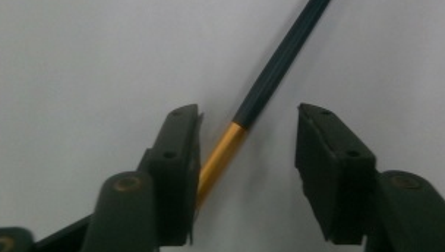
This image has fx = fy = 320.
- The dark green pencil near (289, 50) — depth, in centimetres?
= 12.1
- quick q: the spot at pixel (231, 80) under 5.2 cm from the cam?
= no
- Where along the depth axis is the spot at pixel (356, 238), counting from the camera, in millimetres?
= 77
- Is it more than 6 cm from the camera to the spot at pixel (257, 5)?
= yes
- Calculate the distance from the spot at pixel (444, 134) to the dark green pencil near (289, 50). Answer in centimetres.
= 7.1
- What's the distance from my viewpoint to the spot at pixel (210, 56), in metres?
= 0.125
